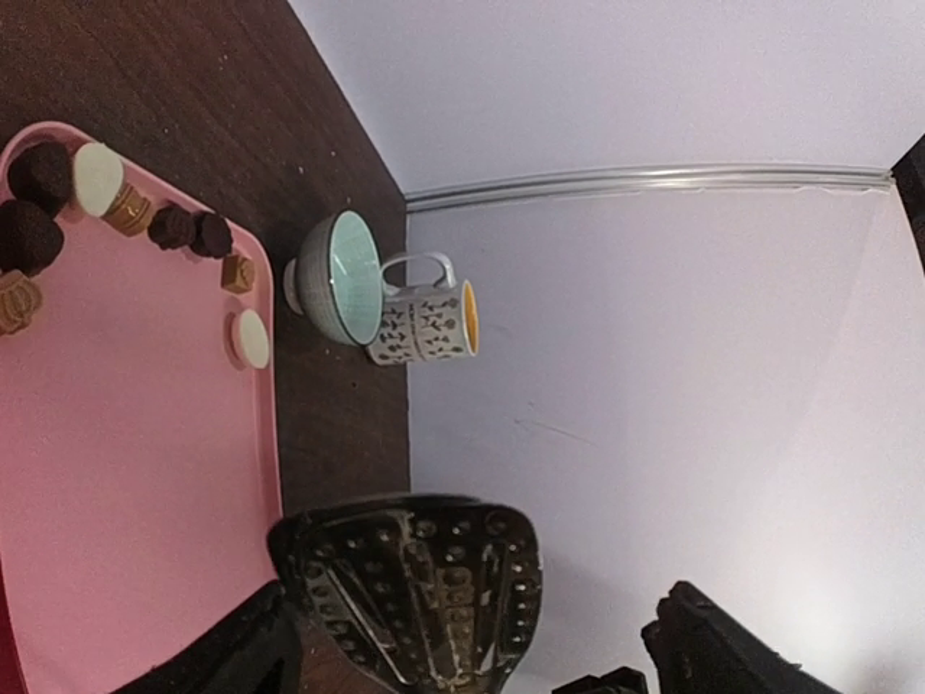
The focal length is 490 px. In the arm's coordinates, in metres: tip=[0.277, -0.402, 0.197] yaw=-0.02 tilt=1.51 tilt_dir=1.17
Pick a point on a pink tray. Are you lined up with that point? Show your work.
Pink tray: pixel (139, 466)
Where the gripper would land, going straight down: (480, 614)
Error right in the image ≈ 0.049 m (measured parallel to the ground, though from here the point appears left of the landing spot)
Error up in the image ≈ 0.074 m
Image right, in the arm's axes = (cos(yaw), sin(yaw)) = (cos(-0.02), sin(-0.02)) = (1.000, -0.020)
Image up, in the arm's axes = (-sin(yaw), cos(yaw)) = (0.020, 1.000)
Move = error right * image right + error up * image up = 0.049 * (1.000, -0.020) + 0.074 * (0.020, 1.000) = (0.050, 0.073) m
Goal = tip + move = (0.277, -0.402) + (0.050, 0.073) = (0.327, -0.329) m
Length of the move = sqrt(0.050^2 + 0.073^2) = 0.088 m
Lined up (within 0.02 m)? 0.088 >= 0.02, so no
